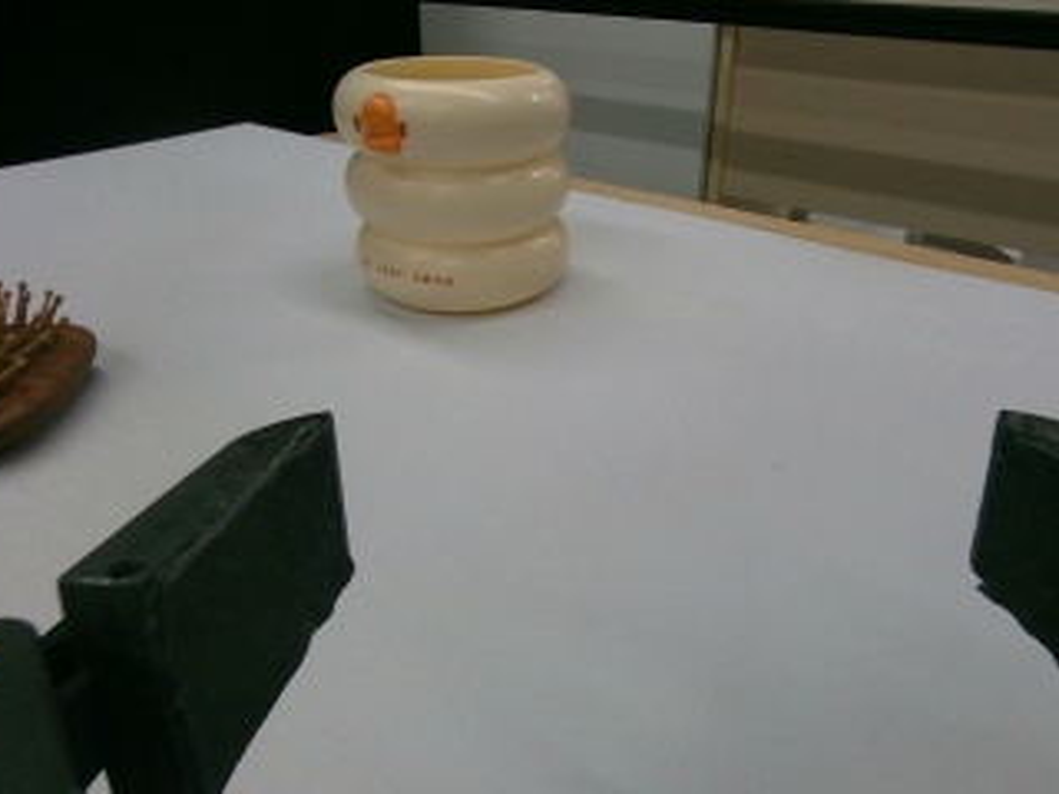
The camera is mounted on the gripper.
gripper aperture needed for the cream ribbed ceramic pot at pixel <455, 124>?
about 97 millimeters
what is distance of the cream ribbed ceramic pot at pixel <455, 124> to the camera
about 280 millimeters
